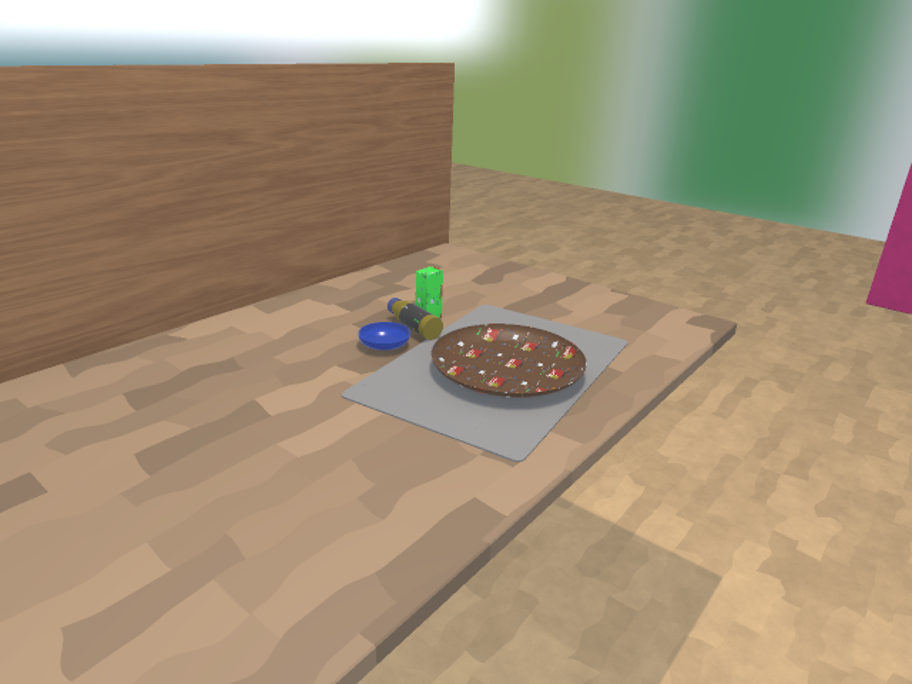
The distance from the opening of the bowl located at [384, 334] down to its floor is 2.0 cm.
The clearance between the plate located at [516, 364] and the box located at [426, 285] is 9.8 cm.
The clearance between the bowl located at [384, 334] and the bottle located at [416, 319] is 1.4 cm.
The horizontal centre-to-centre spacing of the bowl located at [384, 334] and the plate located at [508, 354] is 22.2 cm.
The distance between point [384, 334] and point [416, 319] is 6.5 cm.
